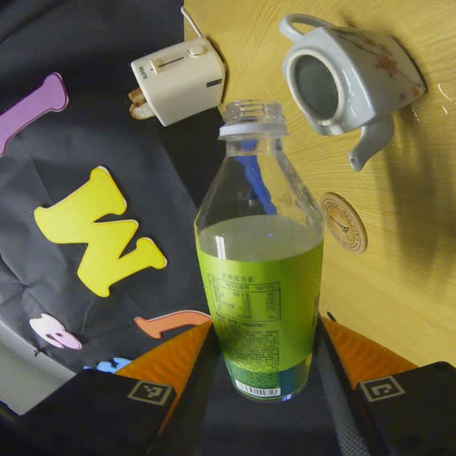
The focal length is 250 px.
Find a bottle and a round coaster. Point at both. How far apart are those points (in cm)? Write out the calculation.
Bottle: pixel (258, 221), depth ≈ 9.0 cm
Round coaster: pixel (343, 221), depth ≈ 32.1 cm
Offset in the image plane ≈ 11.0 cm
Depth offset = 32.1 − 9.0 = 23.1 cm
Straight-line distance = √(offset in the image plane² + depth offset²) = √(11.0² + 23.1²) = 25.6 cm
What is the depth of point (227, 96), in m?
0.445
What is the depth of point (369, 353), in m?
0.090
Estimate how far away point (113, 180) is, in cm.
53.4
